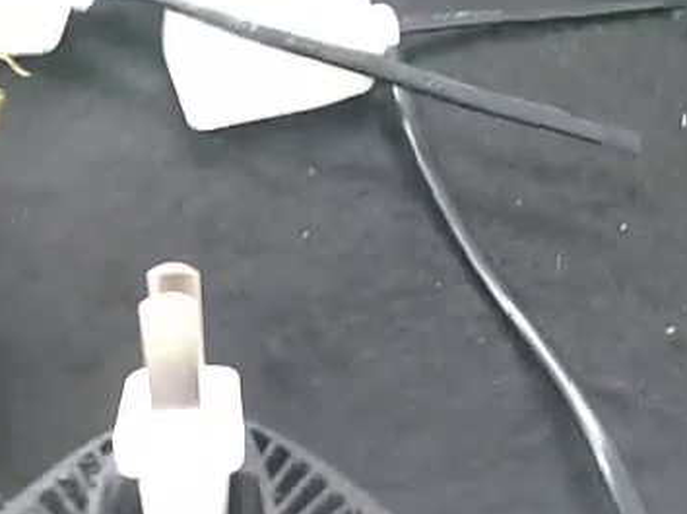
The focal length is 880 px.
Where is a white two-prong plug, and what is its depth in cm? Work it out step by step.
Location: (179, 427)
Edge pixels: (119, 470), (237, 470)
Size in pixels = 237 - 119 = 118 px
True size ~ 1.6 cm
Depth = focal length * true size / size in pixels = 880 * 1.6 / 118 = 11.9 cm
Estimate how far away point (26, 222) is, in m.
0.206
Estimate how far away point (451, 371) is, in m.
0.198
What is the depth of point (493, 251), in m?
0.211
